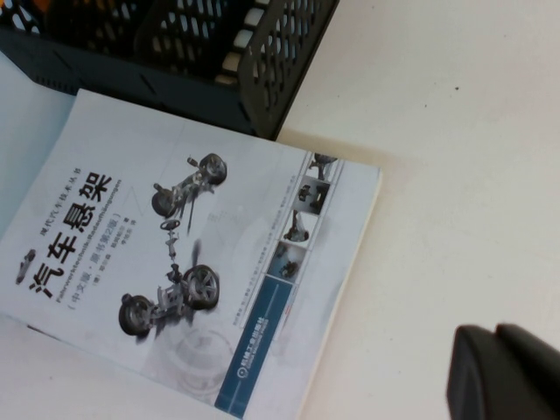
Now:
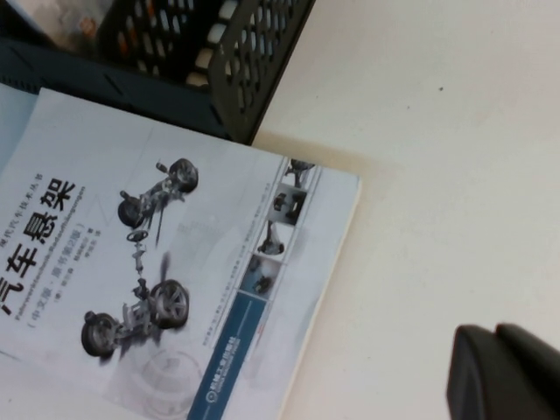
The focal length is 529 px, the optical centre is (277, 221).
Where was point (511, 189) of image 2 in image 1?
[521, 182]
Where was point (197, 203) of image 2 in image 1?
[226, 194]
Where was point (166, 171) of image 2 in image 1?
[197, 165]
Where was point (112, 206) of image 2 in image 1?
[146, 197]
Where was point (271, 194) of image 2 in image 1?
[296, 186]
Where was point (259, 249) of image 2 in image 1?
[285, 237]
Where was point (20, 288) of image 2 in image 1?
[61, 272]
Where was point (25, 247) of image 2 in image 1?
[65, 235]
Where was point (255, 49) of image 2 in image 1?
[280, 53]
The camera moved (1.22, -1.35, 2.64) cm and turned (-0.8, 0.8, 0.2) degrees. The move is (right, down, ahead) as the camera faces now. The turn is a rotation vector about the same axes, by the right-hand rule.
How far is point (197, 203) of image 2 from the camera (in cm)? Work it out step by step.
Same point in image 1: (226, 194)
Lens distortion: small
Corrected for the turn = (226, 194) rotated by (0.8, -0.8, -0.2) degrees = (218, 187)
Parallax in x = 218 − 197 = 21 px
Pixels from centre = 218 − 277 = -59 px
Depth = (focal length × move right − pixels from centre × move ahead) / parallax = (529 × 1.22 − (-59) × 2.64) / 21 = (645.38 − (-155.76)) / 21 = 801.14 / 21 = 38.1 cm
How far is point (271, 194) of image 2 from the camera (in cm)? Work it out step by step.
Same point in image 1: (296, 186)
Lens distortion: small
Corrected for the turn = (296, 186) rotated by (0.8, -0.8, -0.2) degrees = (288, 179)
Parallax in x = 288 − 271 = 17 px
Pixels from centre = 288 − 277 = 11 px
Depth = (focal length × move right − pixels from centre × move ahead) / parallax = (529 × 1.22 − 11 × 2.64) / 17 = (645.38 − 29.04) / 17 = 616.34 / 17 = 36.3 cm
